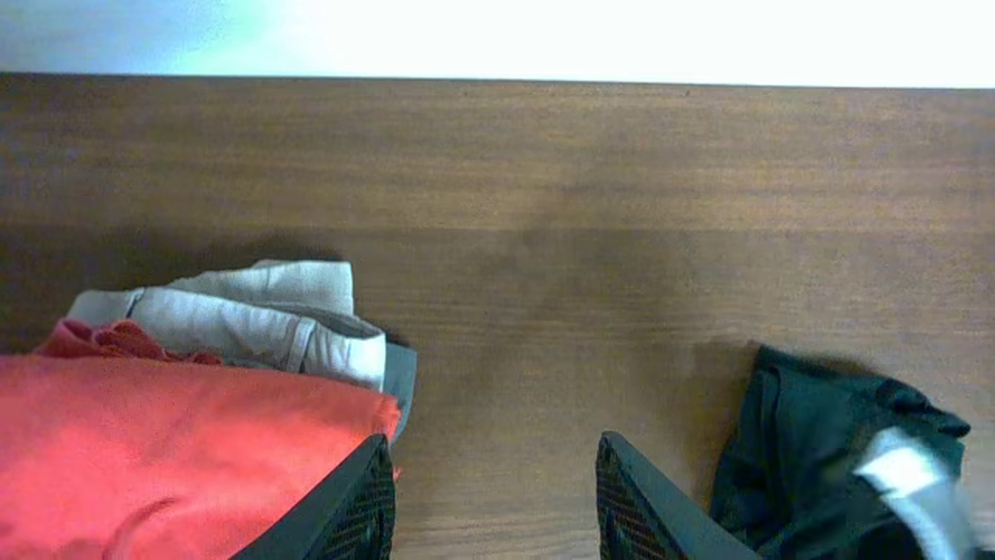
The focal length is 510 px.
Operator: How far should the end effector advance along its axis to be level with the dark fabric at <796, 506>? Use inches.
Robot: 8.3
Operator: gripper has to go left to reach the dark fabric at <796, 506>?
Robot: no
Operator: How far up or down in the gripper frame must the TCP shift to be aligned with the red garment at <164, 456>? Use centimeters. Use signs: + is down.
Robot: 12.5
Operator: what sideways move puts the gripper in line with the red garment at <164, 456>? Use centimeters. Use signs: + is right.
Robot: -17.5
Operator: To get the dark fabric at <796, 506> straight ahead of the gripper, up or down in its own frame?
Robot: down
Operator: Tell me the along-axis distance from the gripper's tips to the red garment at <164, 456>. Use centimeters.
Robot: 12.3
